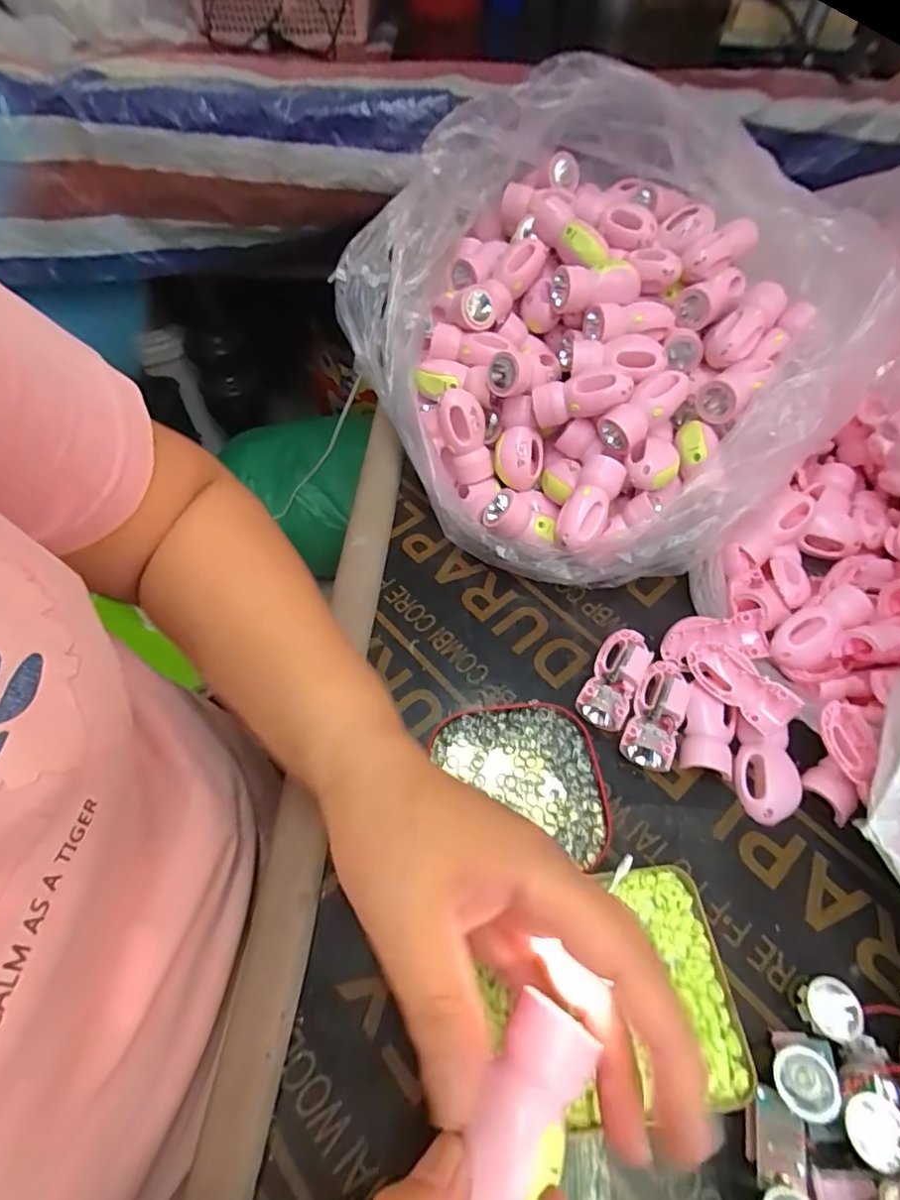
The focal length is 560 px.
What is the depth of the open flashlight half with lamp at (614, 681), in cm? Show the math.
Endpoints: (637, 631), (594, 726)
Physical span ≈ 6.7 cm
Span in the image = √((637 - 594)² + (726 - 631)²) = 104 px
Depth = focal length × physical span / span in the image = 560 × 6.7 / 104 = 36.1 cm
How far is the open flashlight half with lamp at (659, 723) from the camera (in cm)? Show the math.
Endpoints: (674, 664), (640, 767)
Physical span ≈ 6.7 cm
Span in the image = √((674 - 640)² + (767 - 664)²) = 108 px
Depth = focal length × physical span / span in the image = 560 × 6.7 / 108 = 34.7 cm
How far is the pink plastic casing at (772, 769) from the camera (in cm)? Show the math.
Endpoints: (739, 713), (771, 826)
Physical span ≈ 7.0 cm
Span in the image = √((771 - 739)² + (826 - 713)²) = 117 px
Depth = focal length × physical span / span in the image = 560 × 7.0 / 117 = 33.5 cm
